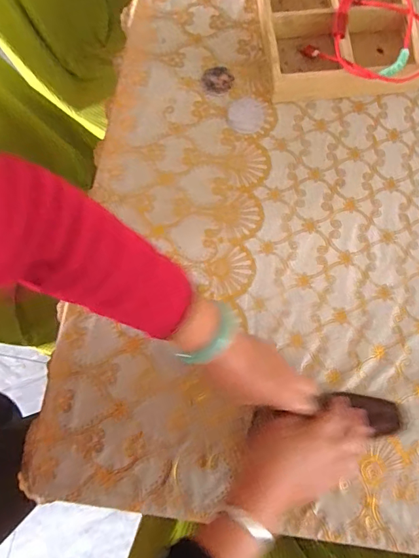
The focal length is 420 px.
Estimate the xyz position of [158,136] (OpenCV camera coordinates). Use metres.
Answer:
(-0.068, -0.189, 0.552)

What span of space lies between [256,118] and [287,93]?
0.167 feet

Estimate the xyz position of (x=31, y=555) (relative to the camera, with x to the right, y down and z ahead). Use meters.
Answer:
(-0.469, 0.732, 1.124)

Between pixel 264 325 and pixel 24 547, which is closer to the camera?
pixel 264 325

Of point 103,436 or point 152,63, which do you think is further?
point 152,63

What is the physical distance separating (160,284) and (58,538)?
114.5 centimetres

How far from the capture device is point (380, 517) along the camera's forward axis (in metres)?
0.438

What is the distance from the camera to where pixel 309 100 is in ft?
1.808

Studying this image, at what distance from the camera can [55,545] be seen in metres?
1.137

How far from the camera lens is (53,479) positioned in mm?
457

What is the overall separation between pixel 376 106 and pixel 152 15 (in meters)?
0.346

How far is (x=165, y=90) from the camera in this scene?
0.570 m

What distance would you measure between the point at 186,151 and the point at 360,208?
0.237 meters

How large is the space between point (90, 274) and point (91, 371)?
22.5 cm

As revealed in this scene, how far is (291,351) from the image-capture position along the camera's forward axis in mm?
479

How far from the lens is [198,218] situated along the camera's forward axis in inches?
20.49

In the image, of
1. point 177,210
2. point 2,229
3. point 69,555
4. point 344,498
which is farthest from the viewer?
point 69,555

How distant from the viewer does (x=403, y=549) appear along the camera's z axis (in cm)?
43.0

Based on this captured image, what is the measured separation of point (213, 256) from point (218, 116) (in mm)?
198

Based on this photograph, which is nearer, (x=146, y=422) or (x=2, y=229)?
(x=2, y=229)

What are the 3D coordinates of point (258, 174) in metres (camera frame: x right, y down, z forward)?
(0.064, -0.135, 0.533)

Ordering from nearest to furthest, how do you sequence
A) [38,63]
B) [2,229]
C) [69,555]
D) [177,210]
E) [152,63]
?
[2,229], [177,210], [152,63], [38,63], [69,555]

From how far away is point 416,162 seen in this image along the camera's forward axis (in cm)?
53.4
